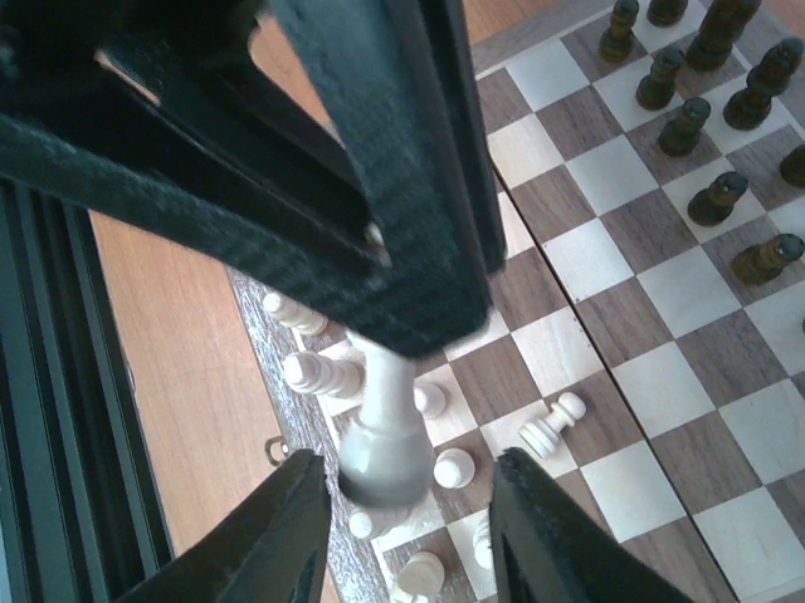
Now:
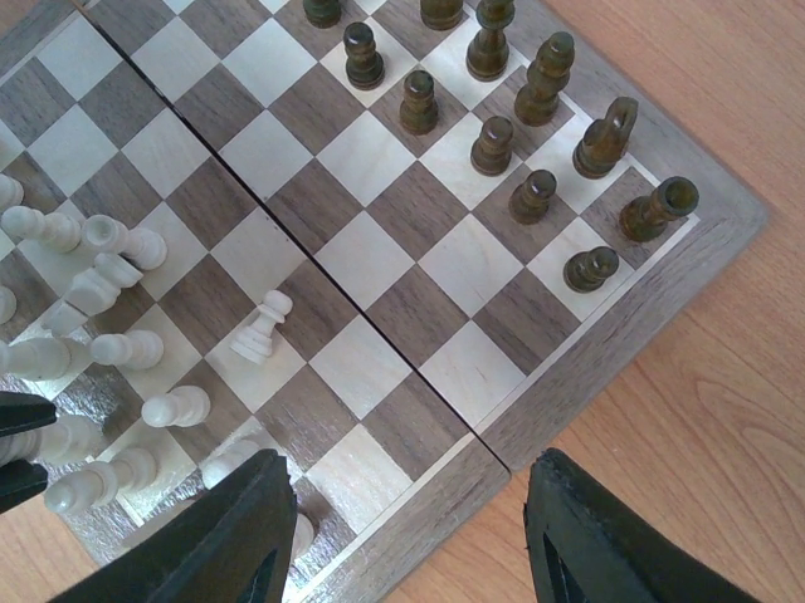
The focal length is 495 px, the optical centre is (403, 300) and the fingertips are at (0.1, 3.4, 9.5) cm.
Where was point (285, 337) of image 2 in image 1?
[564, 437]
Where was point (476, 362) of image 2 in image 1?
[760, 532]
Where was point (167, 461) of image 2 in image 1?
[418, 512]
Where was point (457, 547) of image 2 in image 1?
out of view
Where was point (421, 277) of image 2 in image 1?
[719, 425]
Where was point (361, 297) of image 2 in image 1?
[650, 423]
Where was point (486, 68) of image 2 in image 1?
out of view
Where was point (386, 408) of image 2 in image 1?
[649, 542]
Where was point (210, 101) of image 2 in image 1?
[546, 196]
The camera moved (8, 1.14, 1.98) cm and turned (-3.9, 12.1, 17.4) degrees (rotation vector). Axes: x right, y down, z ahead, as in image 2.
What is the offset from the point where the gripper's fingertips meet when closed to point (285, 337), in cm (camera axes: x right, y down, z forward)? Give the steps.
Same point in image 1: (564, 437)
Lens distortion: small
Without the rotation = (564, 437) rotated by (3.9, -12.1, -17.4) degrees = (480, 360)
Shift in x = 480 - 285 = 195 px
Pixels from centre = 480 - 403 = 77 px
Depth = (focal length × move right - pixels from centre × move ahead) / shift = (495 × 8 - 77 × 1.98) / 195 = (3960 - 152.46) / 195 = 3807.54 / 195 = 19.5 cm
Right of the camera = (x - centre x) × depth / focal length = (285 - 403) × 19.5 / 495 = -4.6 cm
Down from the camera = (y - centre y) × depth / focal length = (337 - 300) × 19.5 / 495 = 1.5 cm
From the fingertips = (right, down, depth) - fingertips = (-4.6, 1.5, 19.5) - (0.1, 3.4, 9.5) = (-4.7, -1.9, 10.0) cm
Would closing now pinch that exact spot? no
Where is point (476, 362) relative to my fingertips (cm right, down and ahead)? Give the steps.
Same point in image 1: (760, 532)
Lens distortion: small
Without the rotation = (760, 532) rotated by (3.9, -12.1, -17.4) degrees = (655, 382)
Shift in x = 655 - 476 = 179 px
Pixels from centre = 655 - 403 = 252 px
Depth = (focal length × move right - pixels from centre × move ahead) / shift = (495 × 8 - 252 × 1.98) / 179 = (3960 - 498.96) / 179 = 3461.04 / 179 = 19.3 cm
Right of the camera = (x - centre x) × depth / focal length = (476 - 403) × 19.3 / 495 = 2.8 cm
Down from the camera = (y - centre y) × depth / focal length = (362 - 300) × 19.3 / 495 = 2.4 cm
From the fingertips = (right, down, depth) - fingertips = (2.8, 2.4, 19.3) - (0.1, 3.4, 9.5) = (2.7, -1.0, 9.8) cm
Would closing now pinch that exact spot? no
